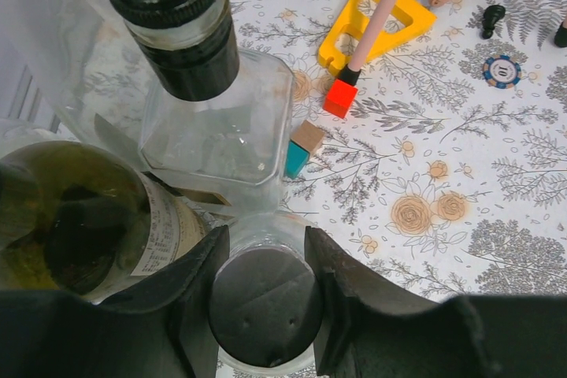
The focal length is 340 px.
Query: Which one, the poker chip near (503, 74) or the wine bottle near (60, 220), is not the rightmost of the two?
Result: the wine bottle
Query: Which is nearer the right edge of the frame, the poker chip near (503, 74) or the wine bottle near (60, 220)?
Result: the poker chip
Query: Suppose a depth sensor's output is colored so far things are bright and near things are dark. Which of the wine bottle near (60, 220) or the poker chip near (503, 74) shows up brighter?
Result: the poker chip
Query: If a horizontal line sweeps up the photo from its bottom edge, which would it touch first, the wine bottle near (60, 220) or the poker chip near (503, 74)?
Result: the wine bottle
